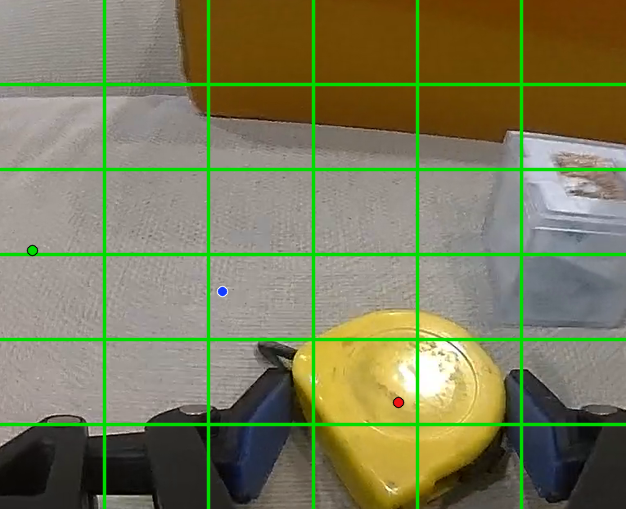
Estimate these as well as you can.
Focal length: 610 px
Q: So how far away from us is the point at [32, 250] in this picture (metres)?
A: roughly 0.207 metres
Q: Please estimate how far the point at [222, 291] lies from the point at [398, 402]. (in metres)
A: roughly 0.083 metres
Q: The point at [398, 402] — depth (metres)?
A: roughly 0.134 metres
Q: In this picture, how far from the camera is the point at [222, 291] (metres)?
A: roughly 0.199 metres
